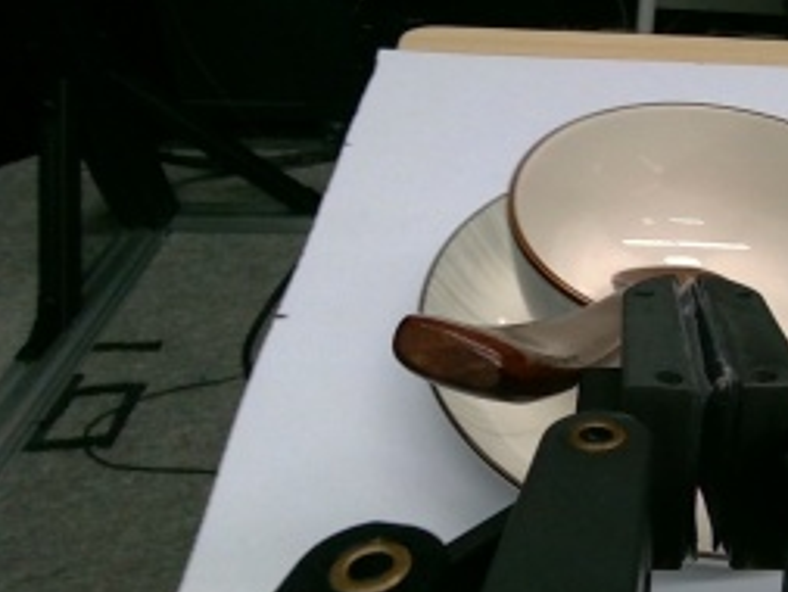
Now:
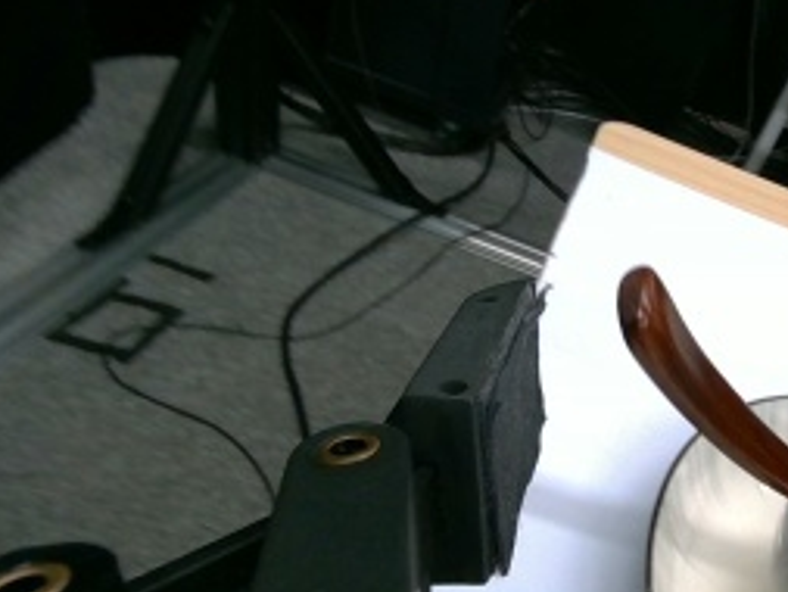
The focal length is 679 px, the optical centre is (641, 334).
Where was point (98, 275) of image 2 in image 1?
[51, 380]
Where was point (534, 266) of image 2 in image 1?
hidden
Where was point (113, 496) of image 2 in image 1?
[144, 562]
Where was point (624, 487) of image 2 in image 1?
hidden
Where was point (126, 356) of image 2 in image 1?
[107, 441]
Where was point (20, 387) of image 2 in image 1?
[19, 501]
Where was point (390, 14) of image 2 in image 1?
[229, 35]
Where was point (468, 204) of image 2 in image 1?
hidden
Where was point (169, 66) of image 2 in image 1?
[34, 166]
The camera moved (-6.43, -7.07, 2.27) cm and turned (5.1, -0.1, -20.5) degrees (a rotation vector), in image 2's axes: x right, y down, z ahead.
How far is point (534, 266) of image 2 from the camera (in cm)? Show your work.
Same point in image 1: hidden, so can't triangulate
Depth ≈ 137.0 cm
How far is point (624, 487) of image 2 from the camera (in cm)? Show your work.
Same point in image 1: hidden, so can't triangulate
Depth ≈ 23.2 cm
